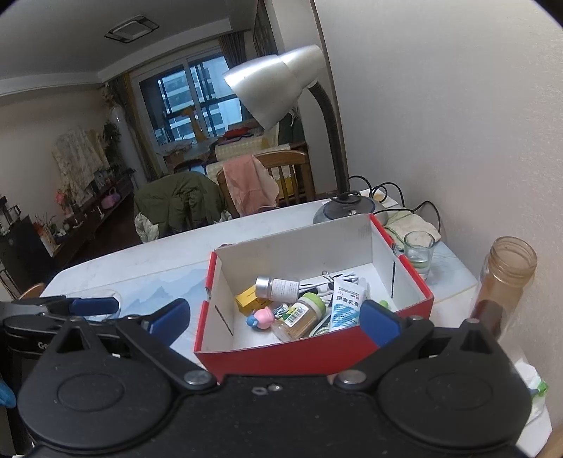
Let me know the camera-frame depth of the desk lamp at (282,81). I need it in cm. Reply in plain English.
The desk lamp at (282,81) lies at roughly 37.2 centimeters from the camera.
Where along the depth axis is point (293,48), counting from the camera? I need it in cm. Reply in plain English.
The distance from the camera to point (293,48) is 168.5 centimeters.
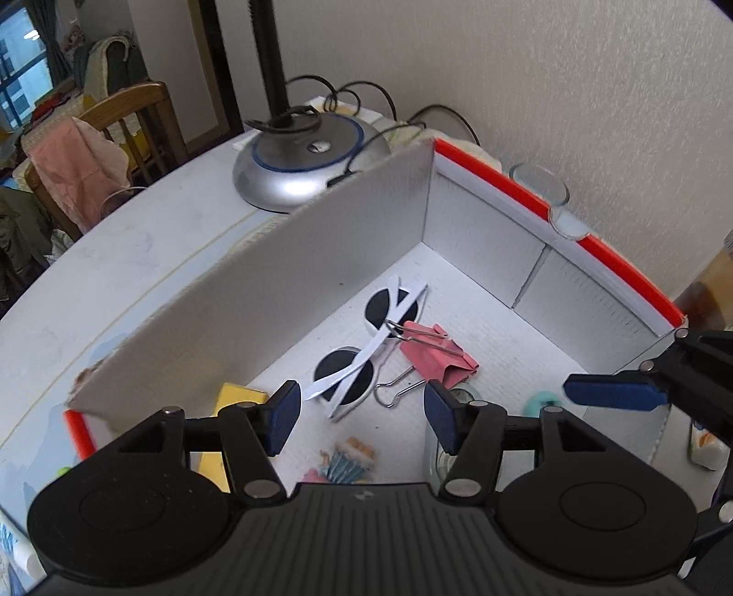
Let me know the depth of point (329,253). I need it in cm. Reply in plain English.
Point (329,253) lies at roughly 21.9 centimeters from the camera.
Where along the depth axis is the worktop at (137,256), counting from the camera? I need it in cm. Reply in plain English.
The distance from the camera to the worktop at (137,256) is 31.5 centimeters.
